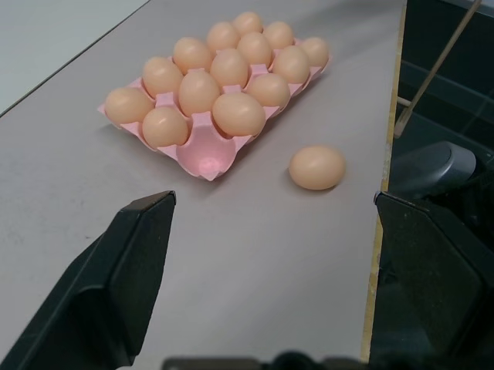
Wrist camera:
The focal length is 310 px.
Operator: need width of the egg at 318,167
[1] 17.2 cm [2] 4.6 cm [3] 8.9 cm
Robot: 2
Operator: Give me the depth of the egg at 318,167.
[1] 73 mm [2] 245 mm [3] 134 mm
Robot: 2
